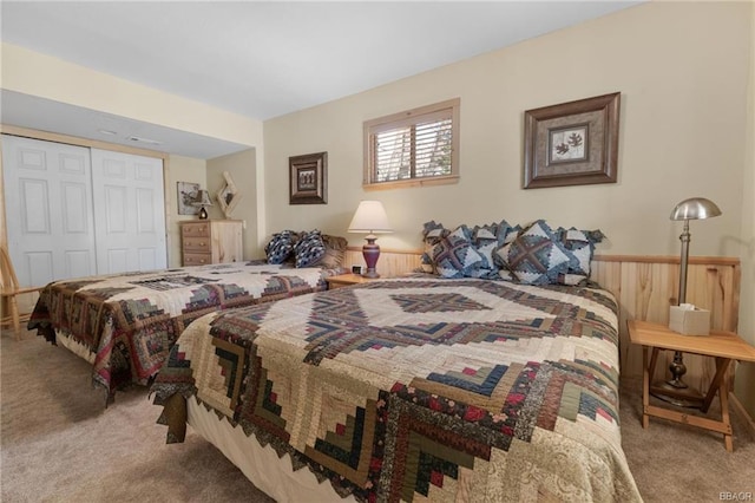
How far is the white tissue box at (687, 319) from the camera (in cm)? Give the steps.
Edges: (668, 320), (710, 320)
Actual size: about 20.7 cm
Apparent size = 710 - 668 = 42 px
Focal length: about 330 px
Depth = focal length * actual size / apparent size = 330 * 20.7 / 42 = 162.6 cm
